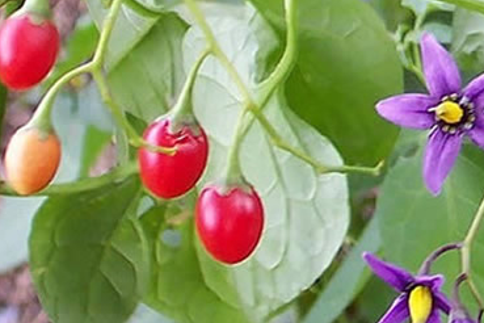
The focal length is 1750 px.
**Question:** Please report the distance between the lens and the yellow anther cone at x=420, y=307. (in millimeters) Leave out the unit.
**Answer:** 208

**Question:** Please report the distance between the lens and the red berry at x=172, y=164. (in millimeters) Leave out the unit.
**Answer:** 200

**Question:** Please report the distance between the lens and the purple flower at x=455, y=112. (in millimeters) Leave out the unit.
**Answer:** 205

**Question:** Please report the distance between the lens and the green leaf at x=269, y=172. (in millimeters) Leave out the unit.
**Answer:** 238

**Question:** Please report the distance between the lens and the spot at x=327, y=201. (in millimeters) Leave out the unit.
**Answer:** 233

**Question:** Please report the distance between the lens and the spot at x=81, y=204. (in millimeters) Leave out the unit.
**Answer:** 250

